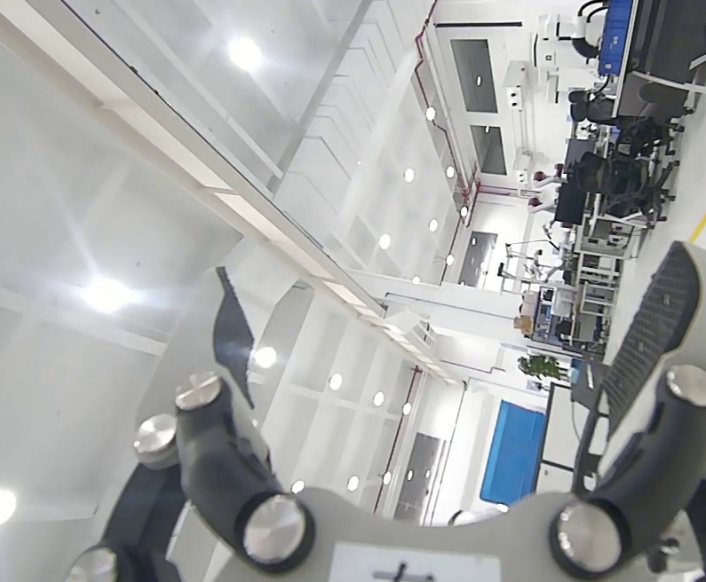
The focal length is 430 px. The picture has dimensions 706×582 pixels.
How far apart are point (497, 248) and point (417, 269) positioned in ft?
3.549

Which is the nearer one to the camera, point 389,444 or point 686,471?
point 686,471

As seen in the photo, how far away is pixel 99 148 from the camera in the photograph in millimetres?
2535

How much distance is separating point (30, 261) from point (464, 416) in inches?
190.68

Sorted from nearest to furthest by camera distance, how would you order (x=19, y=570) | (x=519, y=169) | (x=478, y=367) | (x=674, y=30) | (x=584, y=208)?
(x=674, y=30) < (x=19, y=570) < (x=584, y=208) < (x=519, y=169) < (x=478, y=367)

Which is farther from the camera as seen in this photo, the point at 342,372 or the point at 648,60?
the point at 342,372

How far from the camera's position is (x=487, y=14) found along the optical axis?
445.7cm

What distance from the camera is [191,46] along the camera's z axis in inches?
111.23

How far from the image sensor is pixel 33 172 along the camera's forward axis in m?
2.321

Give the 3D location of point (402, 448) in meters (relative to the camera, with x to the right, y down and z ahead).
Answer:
(0.704, 2.050, 5.843)

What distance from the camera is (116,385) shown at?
3.019 meters

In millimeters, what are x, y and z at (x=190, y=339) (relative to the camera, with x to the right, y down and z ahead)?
(-37, 11, 107)

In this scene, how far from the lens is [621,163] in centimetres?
337.8

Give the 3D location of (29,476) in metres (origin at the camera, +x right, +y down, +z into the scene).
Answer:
(-1.838, 1.058, 2.718)

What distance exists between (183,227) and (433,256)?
334.7 centimetres

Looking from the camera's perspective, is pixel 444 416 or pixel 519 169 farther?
pixel 444 416

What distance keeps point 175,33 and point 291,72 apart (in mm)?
1081

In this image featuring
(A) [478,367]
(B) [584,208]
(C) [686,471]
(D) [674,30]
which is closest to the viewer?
(C) [686,471]

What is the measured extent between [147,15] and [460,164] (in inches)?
151.17

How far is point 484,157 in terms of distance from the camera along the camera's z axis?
5.263 m

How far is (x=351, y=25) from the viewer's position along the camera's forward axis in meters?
3.991

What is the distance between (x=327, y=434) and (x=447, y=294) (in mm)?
2010

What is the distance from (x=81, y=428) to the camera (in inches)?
114.13
